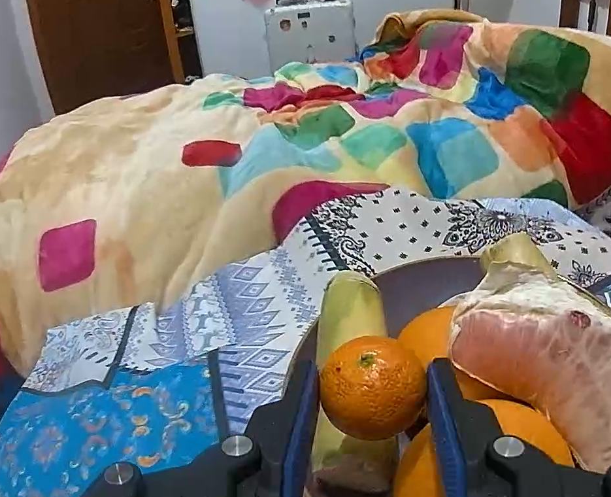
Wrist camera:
distance from the pale pink peeled pomelo located at (563, 371) to the surface at (598, 40) is roughly 62 cm
Looking through the camera, the surface at (304, 321) is about 32 cm away.
The camera depth at the small mandarin located at (372, 387) is 10 cm.
The estimated depth of the pale pink peeled pomelo located at (563, 371) from the camera is 12 cm.
Measured from the camera, the surface at (179, 433) is 20 cm away.
The front-to-back separation from the surface at (598, 40) back to the surface at (190, 7) is 114 cm.
Of the surface at (337, 384) and the surface at (325, 244), the more distant from the viewpoint is the surface at (325, 244).
The distance from the small mandarin located at (372, 387) to the surface at (179, 433) is 15 cm.
